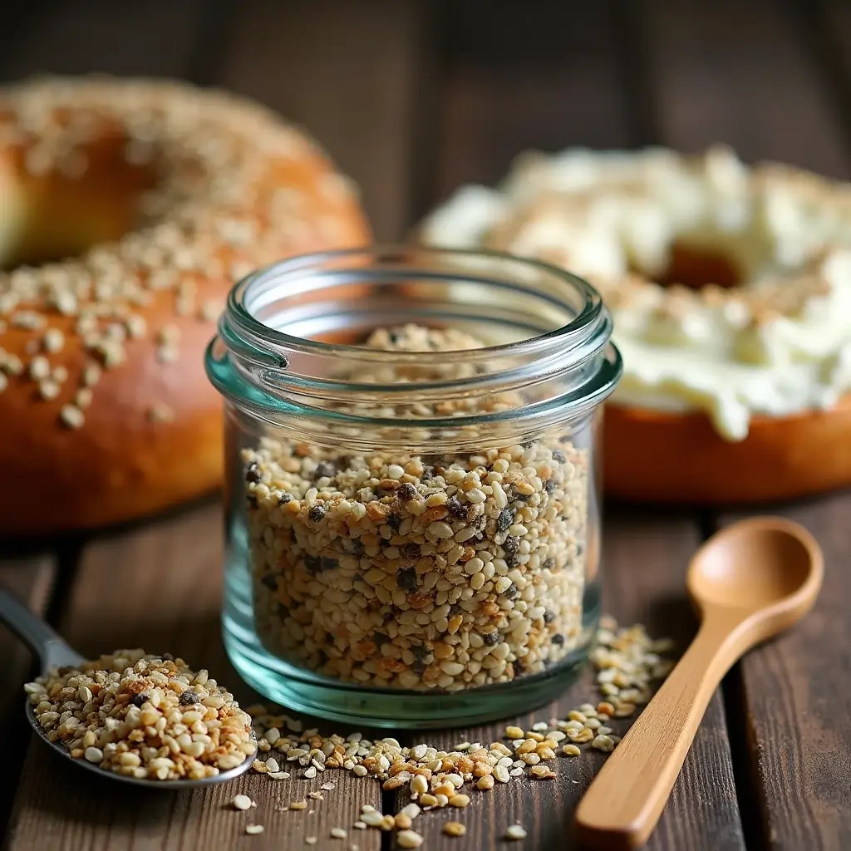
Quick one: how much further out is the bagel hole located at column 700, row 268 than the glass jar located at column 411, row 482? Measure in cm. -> I'd say 16.6 centimetres.
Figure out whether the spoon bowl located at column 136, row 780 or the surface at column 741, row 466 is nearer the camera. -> The spoon bowl located at column 136, row 780 sits closer.
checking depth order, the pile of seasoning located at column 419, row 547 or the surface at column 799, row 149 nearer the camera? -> The pile of seasoning located at column 419, row 547 is the nearer one.
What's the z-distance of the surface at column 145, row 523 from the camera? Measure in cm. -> Looks like 38.5 centimetres.
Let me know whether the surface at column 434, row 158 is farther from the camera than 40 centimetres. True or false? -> True
